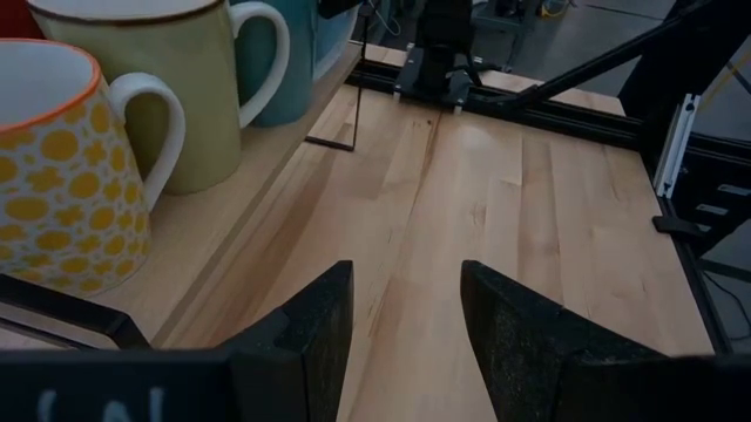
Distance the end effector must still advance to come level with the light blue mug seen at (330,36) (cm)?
about 33.3 cm
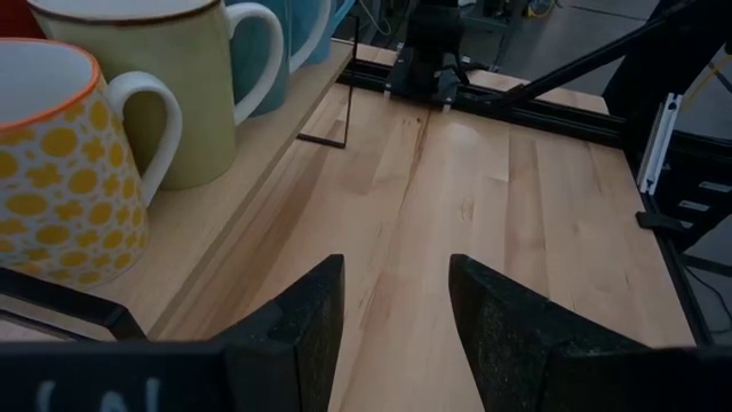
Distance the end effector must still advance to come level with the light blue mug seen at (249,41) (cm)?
about 18.9 cm
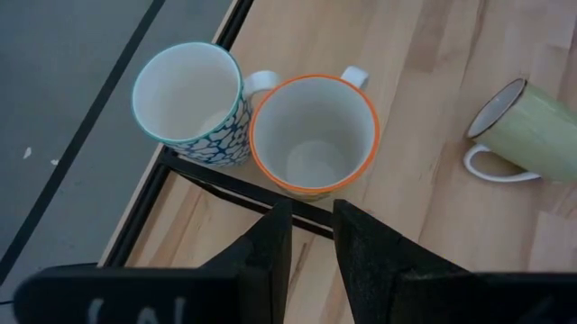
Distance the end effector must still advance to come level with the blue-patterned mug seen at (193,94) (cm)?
about 13.9 cm
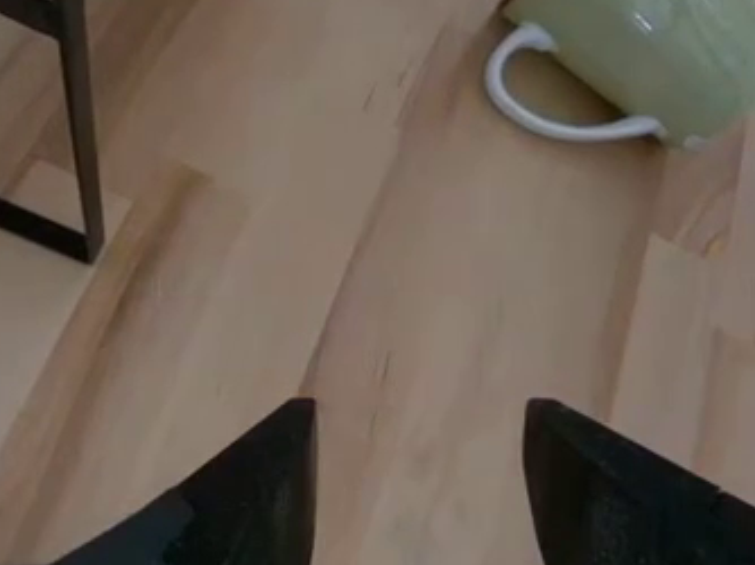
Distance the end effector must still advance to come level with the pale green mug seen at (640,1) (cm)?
about 25.6 cm
